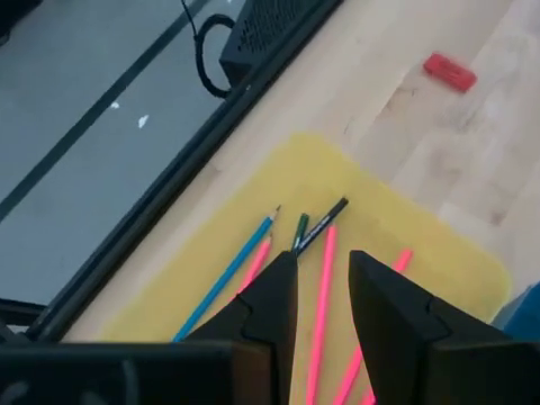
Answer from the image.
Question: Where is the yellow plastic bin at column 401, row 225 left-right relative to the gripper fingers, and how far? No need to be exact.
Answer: Roughly 84 mm to the right.

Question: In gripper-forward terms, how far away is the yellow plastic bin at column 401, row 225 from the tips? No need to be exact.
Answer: Something like 191 mm.

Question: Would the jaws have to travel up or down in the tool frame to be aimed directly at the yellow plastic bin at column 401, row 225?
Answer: It's down in the gripper's frame.

